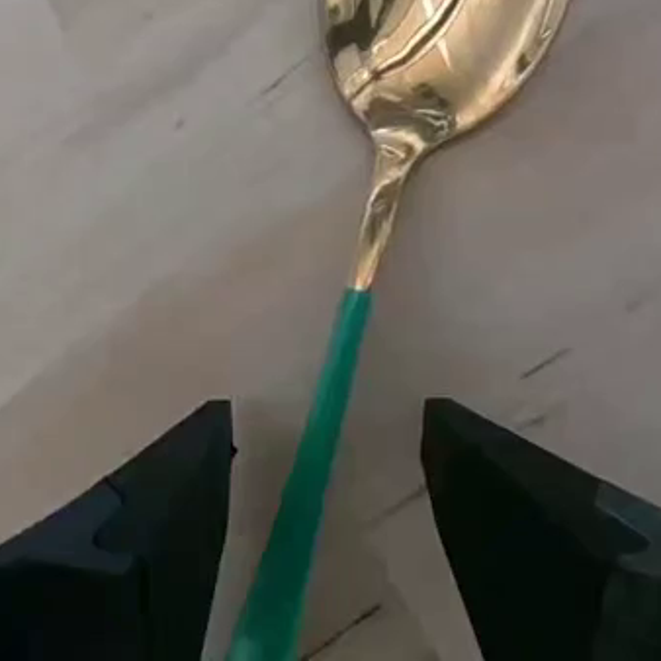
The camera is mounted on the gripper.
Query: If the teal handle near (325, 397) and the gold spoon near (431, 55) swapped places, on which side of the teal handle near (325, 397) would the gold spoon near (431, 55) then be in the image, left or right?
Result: left
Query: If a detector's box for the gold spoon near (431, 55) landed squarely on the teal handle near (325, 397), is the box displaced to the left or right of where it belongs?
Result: left
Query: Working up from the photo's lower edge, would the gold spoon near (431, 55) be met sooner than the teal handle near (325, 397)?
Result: no
